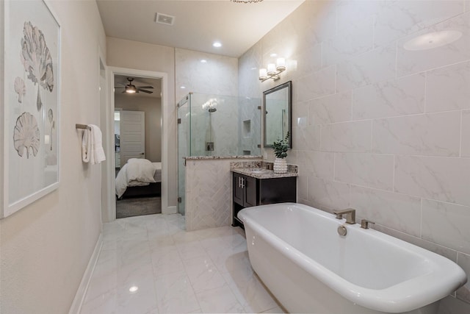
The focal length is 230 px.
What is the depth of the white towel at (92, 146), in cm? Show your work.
Edges: (93, 124), (93, 164)
Physical size ≈ 33.6 cm
Size in pixels = 164 - 124 = 40 px
Depth = focal length * physical size / size in pixels = 230 * 33.6 / 40 = 193.2 cm
